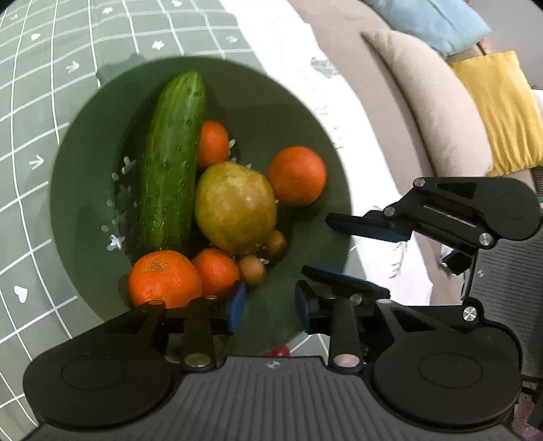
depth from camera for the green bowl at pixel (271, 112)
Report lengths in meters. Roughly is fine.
0.19 m.

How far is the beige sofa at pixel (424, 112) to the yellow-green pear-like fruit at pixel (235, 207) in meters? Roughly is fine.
0.47 m.

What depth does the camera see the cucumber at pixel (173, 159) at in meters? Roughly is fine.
0.14 m.

